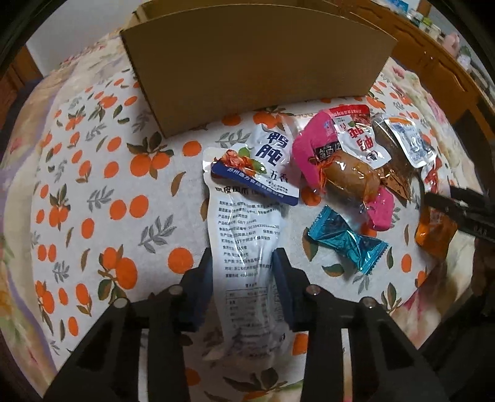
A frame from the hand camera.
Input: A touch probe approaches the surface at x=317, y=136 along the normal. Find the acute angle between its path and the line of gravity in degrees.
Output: 42
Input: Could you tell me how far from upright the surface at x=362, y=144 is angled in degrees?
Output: 70
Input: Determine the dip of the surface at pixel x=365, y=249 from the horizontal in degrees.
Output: 2
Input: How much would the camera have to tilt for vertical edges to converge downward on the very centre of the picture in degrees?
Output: 21
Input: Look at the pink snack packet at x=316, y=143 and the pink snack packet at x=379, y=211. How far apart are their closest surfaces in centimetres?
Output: 4.5
